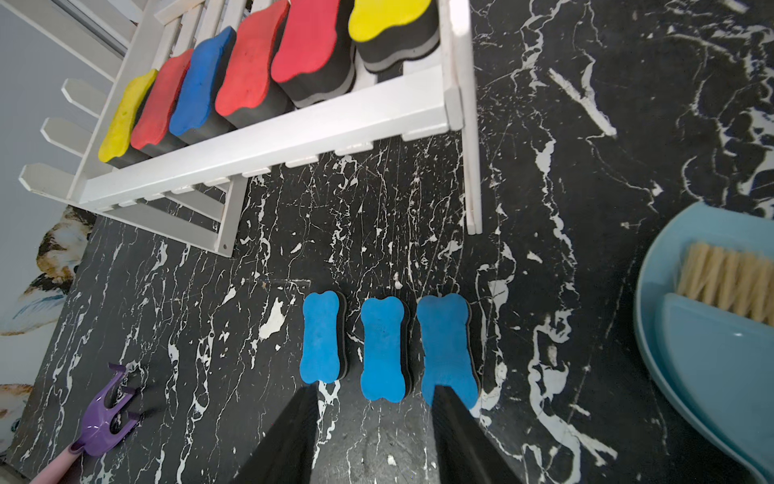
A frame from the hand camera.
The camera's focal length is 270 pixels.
In the end effector's frame, what is the left/right and up/down move toward the yellow eraser @ (114, 147), in centimetres? Round it. left: 18 centimetres; up: 6 centimetres
How far is the blue eraser @ (383, 313) beyond where the jaws currently end, along the gripper axis, in centimetres? Round it. 11 centimetres
What is the depth gap between the gripper fingertips and the yellow eraser @ (114, 147), along the approach direction only, in centimetres? Round it. 13 centimetres
aim check on the blue eraser @ (383, 313), tolerance 4 centimetres
Return a boolean. false
